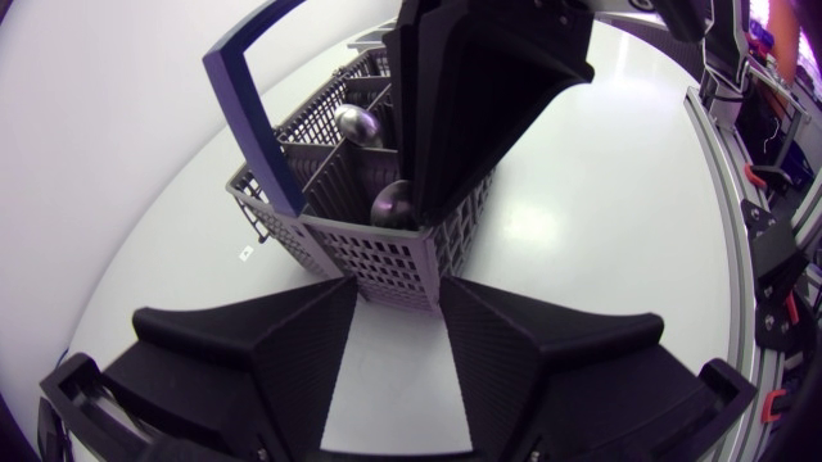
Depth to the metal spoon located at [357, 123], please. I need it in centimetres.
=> Approx. 17.4 cm.
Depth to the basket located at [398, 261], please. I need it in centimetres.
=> Approx. 14.7 cm.
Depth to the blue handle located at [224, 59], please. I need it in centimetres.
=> Approx. 8.3 cm.
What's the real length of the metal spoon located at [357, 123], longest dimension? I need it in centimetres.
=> Approx. 3.4 cm.
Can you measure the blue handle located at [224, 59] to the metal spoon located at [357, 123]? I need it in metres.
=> Approx. 0.099 m.
